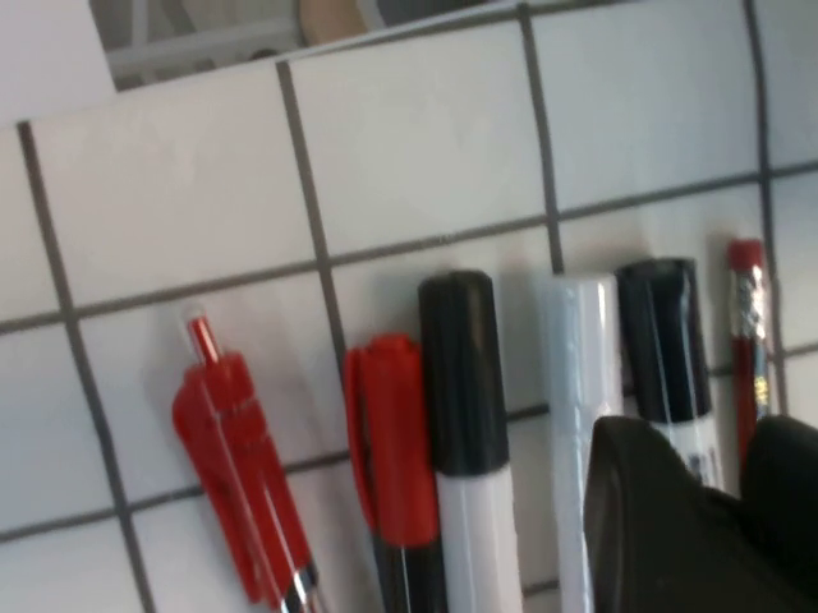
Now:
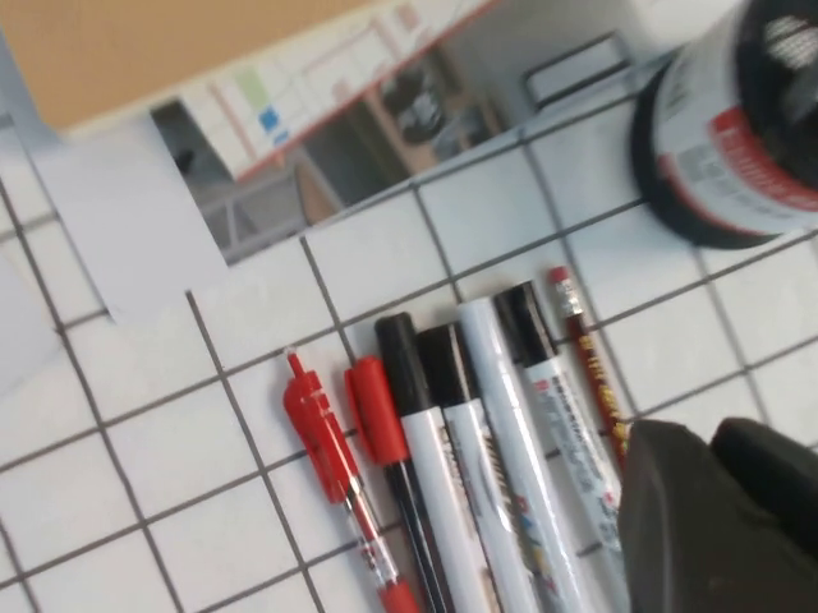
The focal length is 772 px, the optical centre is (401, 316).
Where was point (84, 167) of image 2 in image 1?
out of view
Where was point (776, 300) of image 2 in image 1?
out of view
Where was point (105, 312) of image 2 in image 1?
out of view
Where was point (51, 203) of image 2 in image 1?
out of view
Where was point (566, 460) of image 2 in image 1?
hidden
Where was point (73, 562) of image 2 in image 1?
out of view
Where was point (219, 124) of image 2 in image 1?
out of view
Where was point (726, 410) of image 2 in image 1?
out of view
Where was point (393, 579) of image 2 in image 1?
out of view
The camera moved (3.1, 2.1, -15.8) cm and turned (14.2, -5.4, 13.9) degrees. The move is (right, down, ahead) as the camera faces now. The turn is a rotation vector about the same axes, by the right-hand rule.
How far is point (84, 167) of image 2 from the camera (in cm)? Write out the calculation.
In image 1: out of view, so can't triangulate
Depth by eye ≈ 29.1 cm
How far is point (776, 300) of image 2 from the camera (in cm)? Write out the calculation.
In image 1: out of view, so can't triangulate
Depth by eye ≈ 31.6 cm
